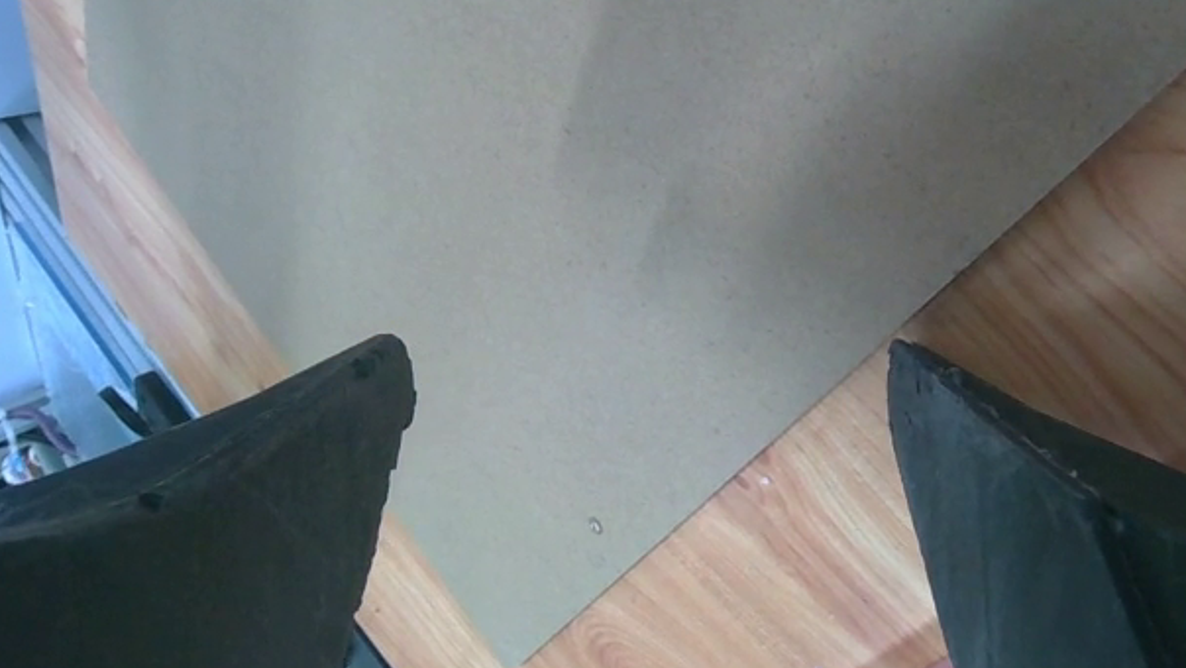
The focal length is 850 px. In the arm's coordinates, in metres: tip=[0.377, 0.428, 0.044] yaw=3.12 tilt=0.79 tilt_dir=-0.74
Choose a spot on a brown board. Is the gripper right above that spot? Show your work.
Brown board: at (595, 75)
Spot straight below the gripper: (743, 300)
Offset right in the picture: about -0.037 m
Offset up in the picture: about 0.041 m
Picture right, in the arm's axes = (cos(yaw), sin(yaw)) = (cos(3.12), sin(3.12)) = (-1.000, 0.022)
Picture up, in the arm's axes = (-sin(yaw), cos(yaw)) = (-0.022, -1.000)
Move = offset right * picture right + offset up * picture up = -0.037 * (-1.000, 0.022) + 0.041 * (-0.022, -1.000) = (0.036, -0.042) m
Goal = tip + move = (0.377, 0.428) + (0.036, -0.042) = (0.413, 0.386) m
Distance to move = sqrt(0.036^2 + (-0.042)^2) = 0.055 m
Lined up (within 0.02 m)? 0.055 >= 0.02, so no
